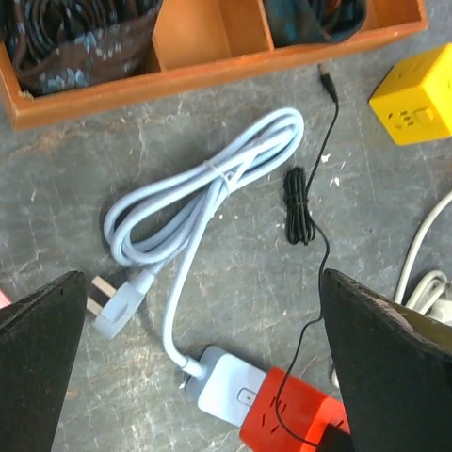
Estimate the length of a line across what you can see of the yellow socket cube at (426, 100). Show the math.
Real size ≈ 8.4 cm
Edges: (405, 59), (446, 138)
Size in the image = sqrt((446 - 405)^2 + (138 - 59)^2) = 89 px
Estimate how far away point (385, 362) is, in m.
0.095
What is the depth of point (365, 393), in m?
0.107
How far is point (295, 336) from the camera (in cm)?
35.6
